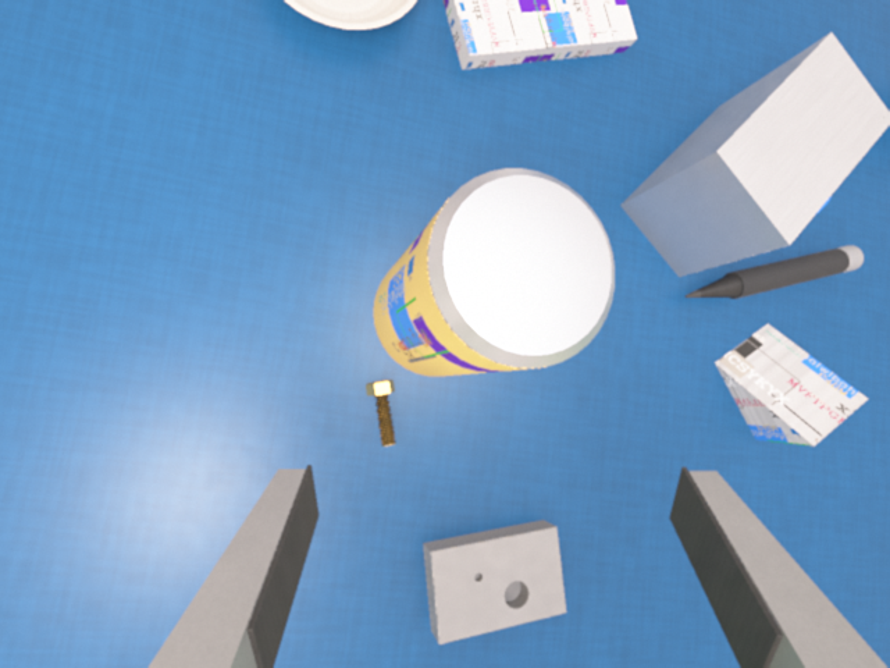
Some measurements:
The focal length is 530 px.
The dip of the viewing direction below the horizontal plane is 73°.
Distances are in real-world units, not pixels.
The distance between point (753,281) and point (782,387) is 0.066 meters.
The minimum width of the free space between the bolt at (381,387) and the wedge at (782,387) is 0.206 meters.
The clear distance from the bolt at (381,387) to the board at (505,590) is 0.054 meters.
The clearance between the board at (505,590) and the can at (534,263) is 0.084 meters.
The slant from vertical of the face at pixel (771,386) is 55°.
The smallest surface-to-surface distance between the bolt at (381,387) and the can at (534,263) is 0.009 meters.
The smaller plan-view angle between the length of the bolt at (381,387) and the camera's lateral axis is 81°.
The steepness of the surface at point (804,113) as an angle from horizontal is 0°.
